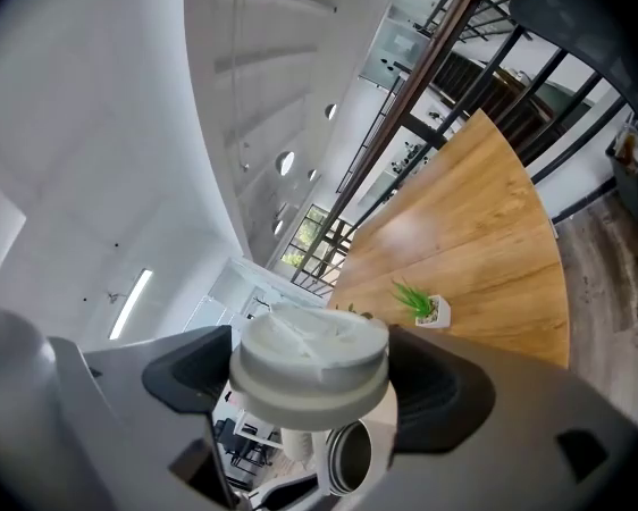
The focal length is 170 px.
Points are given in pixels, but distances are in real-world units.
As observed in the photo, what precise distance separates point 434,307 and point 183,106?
1661 millimetres

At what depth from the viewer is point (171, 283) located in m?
2.621

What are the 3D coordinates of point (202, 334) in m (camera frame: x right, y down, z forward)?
(-0.050, 0.036, 0.063)

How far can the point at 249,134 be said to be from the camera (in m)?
2.884

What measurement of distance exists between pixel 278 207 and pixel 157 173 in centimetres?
416.1

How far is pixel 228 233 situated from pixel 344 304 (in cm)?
248.2

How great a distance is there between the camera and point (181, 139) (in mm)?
1033

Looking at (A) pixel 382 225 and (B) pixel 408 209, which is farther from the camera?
(A) pixel 382 225

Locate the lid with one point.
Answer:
[308,353]

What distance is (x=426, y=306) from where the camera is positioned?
0.267 meters

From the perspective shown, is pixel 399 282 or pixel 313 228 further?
pixel 313 228

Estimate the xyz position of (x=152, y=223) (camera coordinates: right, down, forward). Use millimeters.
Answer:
(-2630, -475, 1994)

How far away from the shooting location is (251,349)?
0.068 metres

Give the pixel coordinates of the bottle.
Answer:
(349,455)

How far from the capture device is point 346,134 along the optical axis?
501.8 cm

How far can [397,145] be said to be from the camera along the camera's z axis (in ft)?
14.652

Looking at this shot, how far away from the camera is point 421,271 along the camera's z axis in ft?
1.326

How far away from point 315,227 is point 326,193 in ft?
5.651

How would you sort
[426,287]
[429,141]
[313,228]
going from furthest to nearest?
[313,228] → [429,141] → [426,287]
